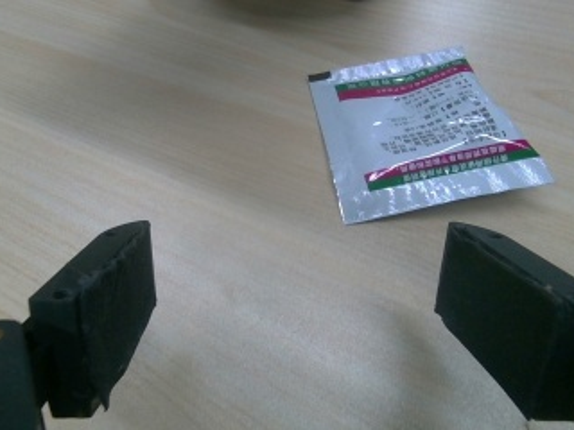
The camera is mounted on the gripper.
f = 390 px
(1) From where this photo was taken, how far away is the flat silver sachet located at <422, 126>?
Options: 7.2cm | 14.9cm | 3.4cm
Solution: 14.9cm
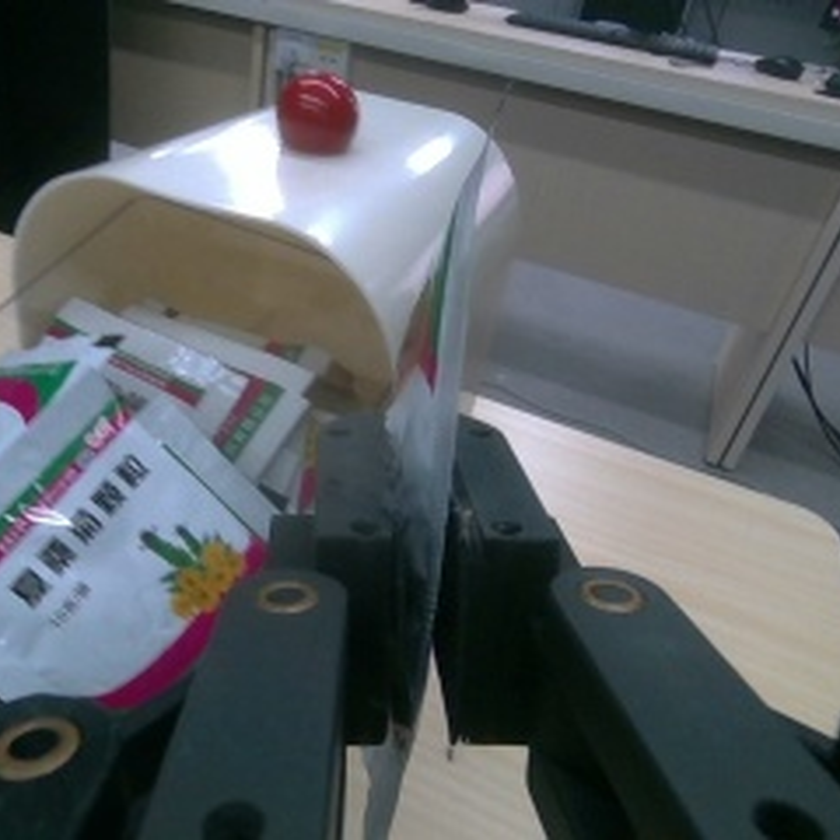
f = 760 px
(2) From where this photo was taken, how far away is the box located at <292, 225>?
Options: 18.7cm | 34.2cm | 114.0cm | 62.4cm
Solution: 18.7cm
